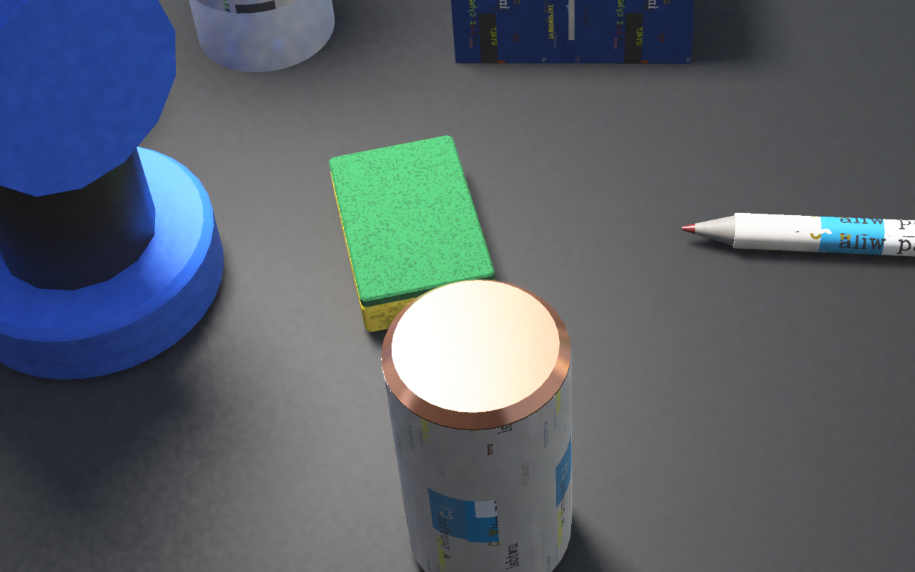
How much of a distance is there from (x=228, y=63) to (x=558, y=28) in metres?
0.179

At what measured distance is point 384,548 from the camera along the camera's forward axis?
0.604 metres

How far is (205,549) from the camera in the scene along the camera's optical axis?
60.8 centimetres

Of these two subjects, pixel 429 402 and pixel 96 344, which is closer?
pixel 429 402

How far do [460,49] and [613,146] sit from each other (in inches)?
4.04

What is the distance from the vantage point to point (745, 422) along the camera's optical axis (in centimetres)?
63.4

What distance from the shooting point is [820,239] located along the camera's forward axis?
0.683 meters

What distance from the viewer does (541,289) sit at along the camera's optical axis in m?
0.689

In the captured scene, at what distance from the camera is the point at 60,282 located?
25.78 inches

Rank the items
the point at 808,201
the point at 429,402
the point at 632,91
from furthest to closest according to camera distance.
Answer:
the point at 632,91 → the point at 808,201 → the point at 429,402

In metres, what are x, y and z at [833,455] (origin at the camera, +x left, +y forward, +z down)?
(-0.156, 0.620, 0.071)

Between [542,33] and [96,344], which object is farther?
[542,33]

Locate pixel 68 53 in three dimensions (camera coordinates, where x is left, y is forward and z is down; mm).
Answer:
(145, 556, -87)

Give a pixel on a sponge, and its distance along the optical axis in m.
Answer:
(407,224), 0.687 m

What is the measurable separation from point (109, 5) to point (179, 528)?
0.214 meters

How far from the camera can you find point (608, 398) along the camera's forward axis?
646 millimetres

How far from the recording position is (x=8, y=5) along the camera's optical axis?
53.1 cm

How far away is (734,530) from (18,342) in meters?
0.316
